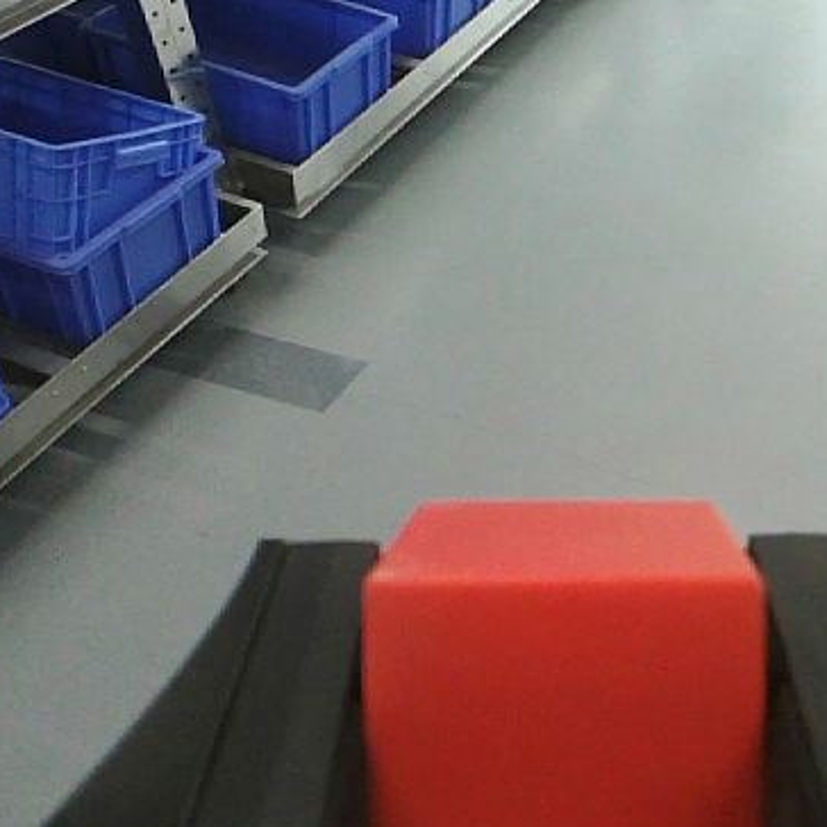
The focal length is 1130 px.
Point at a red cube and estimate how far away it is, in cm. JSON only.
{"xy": [566, 653], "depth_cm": 9.2}
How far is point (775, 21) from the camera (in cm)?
274.0
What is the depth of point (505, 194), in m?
2.234
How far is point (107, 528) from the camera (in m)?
1.588
